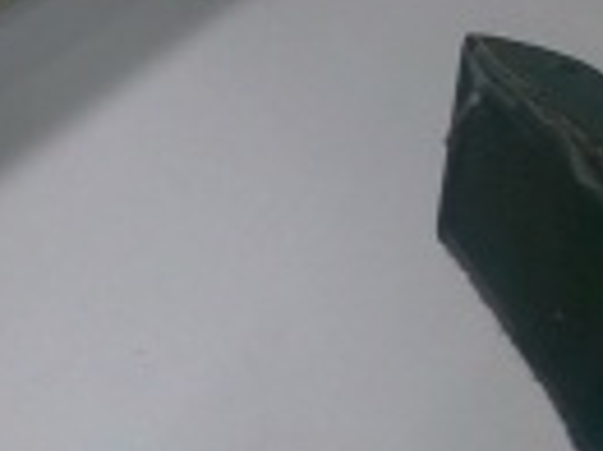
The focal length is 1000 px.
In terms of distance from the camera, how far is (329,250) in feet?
0.993

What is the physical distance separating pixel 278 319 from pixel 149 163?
59 millimetres

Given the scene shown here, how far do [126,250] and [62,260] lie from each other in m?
0.019

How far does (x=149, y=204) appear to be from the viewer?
28.7 centimetres

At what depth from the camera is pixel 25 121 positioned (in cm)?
28.4

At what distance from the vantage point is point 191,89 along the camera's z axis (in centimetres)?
31.1

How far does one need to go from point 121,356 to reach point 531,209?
184 millimetres

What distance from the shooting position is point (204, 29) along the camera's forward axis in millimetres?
324

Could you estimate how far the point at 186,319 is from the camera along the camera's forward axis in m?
0.275

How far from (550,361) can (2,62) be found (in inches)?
9.13

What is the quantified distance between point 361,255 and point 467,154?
0.199 metres

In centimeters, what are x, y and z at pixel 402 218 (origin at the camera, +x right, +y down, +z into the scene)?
(2.9, -0.3, 31.8)

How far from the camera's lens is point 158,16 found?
0.320 meters

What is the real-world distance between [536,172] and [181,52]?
0.235 metres

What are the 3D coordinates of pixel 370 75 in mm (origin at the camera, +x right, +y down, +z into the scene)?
(22, -50, 340)

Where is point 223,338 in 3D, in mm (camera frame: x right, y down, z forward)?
(-22, 30, 277)

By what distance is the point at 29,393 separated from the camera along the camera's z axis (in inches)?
9.83

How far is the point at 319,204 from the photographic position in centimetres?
30.9
